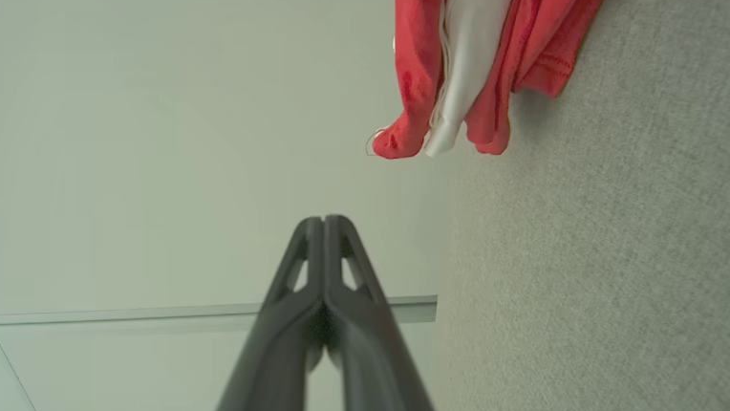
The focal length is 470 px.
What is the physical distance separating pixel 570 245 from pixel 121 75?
0.497 m

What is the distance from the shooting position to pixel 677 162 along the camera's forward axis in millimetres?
160

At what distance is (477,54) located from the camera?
0.674ft

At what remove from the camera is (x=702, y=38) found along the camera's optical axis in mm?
147

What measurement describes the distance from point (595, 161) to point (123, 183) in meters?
0.551

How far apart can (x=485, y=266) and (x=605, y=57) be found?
14.8cm

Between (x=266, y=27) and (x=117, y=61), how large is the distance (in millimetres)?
174

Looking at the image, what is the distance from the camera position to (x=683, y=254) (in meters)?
0.161

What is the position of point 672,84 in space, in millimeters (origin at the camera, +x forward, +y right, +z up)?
(159, 98, 39)

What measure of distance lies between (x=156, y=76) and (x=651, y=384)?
522 millimetres

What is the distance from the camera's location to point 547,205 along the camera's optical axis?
0.234 meters

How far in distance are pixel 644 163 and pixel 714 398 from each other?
3.02 inches

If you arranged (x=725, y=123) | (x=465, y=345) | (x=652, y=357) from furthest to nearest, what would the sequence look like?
(x=465, y=345) > (x=652, y=357) > (x=725, y=123)

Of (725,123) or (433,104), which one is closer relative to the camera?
(725,123)

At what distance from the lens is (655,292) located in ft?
0.571

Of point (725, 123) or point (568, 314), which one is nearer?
point (725, 123)

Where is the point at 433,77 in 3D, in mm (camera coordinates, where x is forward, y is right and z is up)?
(213, 30, 57)

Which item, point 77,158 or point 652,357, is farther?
point 77,158

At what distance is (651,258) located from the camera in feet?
0.571

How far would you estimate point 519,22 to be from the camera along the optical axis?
0.655 ft

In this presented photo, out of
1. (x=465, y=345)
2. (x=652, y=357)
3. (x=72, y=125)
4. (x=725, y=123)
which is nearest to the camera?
(x=725, y=123)

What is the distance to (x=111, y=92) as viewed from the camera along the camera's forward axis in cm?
51.7

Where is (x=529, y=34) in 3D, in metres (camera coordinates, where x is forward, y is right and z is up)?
(0.201, 0.068, 0.071)
